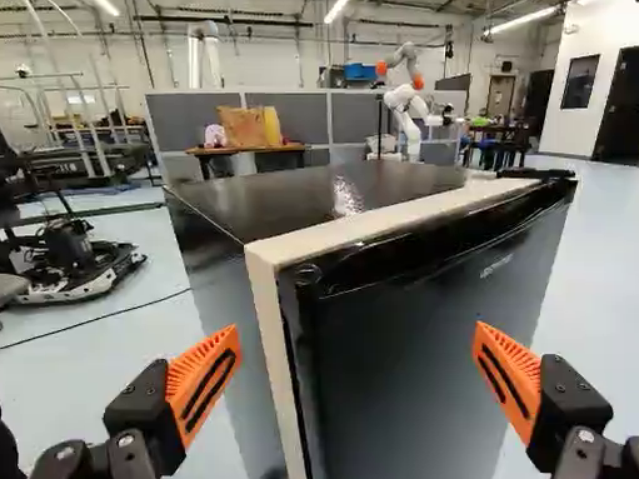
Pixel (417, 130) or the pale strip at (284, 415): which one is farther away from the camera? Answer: pixel (417, 130)
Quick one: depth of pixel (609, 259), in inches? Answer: Around 72.2 inches.
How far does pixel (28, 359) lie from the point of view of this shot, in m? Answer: I'd say 1.367 metres.
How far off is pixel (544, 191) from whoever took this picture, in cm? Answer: Around 36.2 centimetres.
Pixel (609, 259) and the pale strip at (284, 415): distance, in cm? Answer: roughly 259.3 centimetres
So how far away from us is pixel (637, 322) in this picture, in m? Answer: Its depth is about 1.209 metres.
